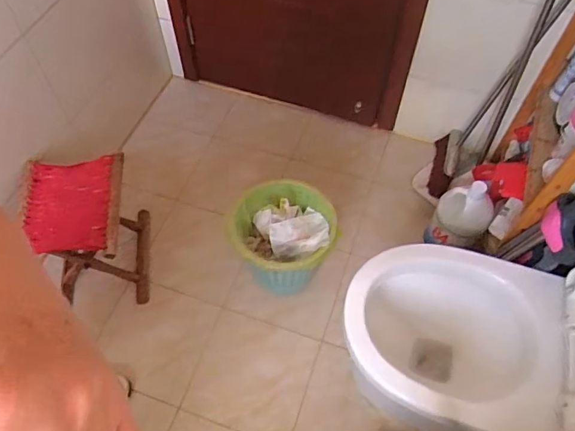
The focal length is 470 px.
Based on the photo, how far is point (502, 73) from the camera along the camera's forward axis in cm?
142.7

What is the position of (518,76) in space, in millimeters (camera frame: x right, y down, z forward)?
(676, -407, 1397)

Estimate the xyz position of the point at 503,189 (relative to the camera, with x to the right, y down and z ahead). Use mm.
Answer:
(611, -73, 1337)

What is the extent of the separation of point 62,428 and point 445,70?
1586 millimetres

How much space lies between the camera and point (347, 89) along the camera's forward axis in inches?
68.17

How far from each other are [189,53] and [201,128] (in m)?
0.296

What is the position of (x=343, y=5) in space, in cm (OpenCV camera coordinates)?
(17.8, -67.7, 154.2)

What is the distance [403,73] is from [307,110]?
0.368 meters

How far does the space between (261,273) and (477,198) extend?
25.44 inches

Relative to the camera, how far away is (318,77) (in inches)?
68.72

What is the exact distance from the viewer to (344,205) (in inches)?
63.12

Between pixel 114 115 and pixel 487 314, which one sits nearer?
pixel 487 314

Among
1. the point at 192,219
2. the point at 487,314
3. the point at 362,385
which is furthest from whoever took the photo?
the point at 192,219

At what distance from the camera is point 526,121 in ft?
4.898

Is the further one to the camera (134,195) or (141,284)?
(134,195)

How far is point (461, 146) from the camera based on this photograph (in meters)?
1.598

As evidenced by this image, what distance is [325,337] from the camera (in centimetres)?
130.6

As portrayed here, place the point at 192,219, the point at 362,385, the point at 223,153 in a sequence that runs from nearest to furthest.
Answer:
1. the point at 362,385
2. the point at 192,219
3. the point at 223,153

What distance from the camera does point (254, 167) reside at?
1.694 meters

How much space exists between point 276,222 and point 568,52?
0.926 m

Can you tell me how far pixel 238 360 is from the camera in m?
1.300

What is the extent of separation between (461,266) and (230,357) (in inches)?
26.88

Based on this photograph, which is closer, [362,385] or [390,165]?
[362,385]
